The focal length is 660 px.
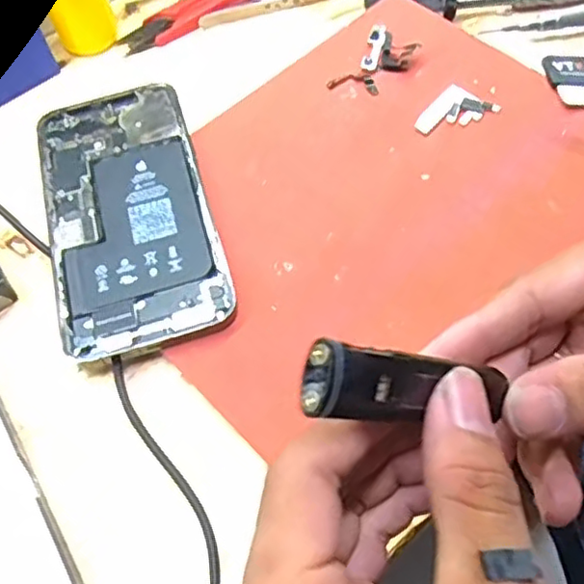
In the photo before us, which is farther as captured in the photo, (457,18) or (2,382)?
(457,18)

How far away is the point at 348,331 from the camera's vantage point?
0.280 m

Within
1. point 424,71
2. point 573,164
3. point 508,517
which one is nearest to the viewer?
point 508,517

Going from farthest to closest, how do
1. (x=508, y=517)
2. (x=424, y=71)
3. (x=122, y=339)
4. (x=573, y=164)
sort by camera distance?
(x=424, y=71) → (x=573, y=164) → (x=122, y=339) → (x=508, y=517)

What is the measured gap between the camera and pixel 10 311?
1.022 feet

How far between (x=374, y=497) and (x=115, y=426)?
0.127 m

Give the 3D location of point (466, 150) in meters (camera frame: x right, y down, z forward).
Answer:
(0.088, -0.071, 0.330)

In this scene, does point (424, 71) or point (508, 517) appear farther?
point (424, 71)

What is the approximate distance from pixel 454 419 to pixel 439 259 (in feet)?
0.491

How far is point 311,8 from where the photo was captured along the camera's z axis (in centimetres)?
40.6

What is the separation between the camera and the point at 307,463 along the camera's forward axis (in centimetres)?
15.3

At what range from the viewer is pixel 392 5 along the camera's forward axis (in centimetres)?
39.0

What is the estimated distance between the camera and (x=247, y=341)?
0.283m

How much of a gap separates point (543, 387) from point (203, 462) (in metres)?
0.138

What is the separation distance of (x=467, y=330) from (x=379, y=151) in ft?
0.492

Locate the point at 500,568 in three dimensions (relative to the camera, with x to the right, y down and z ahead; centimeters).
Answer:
(4.3, 5.7, 13.6)

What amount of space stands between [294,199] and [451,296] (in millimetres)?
90

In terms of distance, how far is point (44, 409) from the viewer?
285 millimetres

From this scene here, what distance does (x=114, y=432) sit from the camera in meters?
0.272

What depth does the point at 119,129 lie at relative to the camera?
0.350 metres

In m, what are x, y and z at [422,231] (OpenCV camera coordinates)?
(0.061, -0.028, 0.309)

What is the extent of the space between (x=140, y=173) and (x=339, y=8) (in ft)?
0.560

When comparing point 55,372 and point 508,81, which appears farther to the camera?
point 508,81
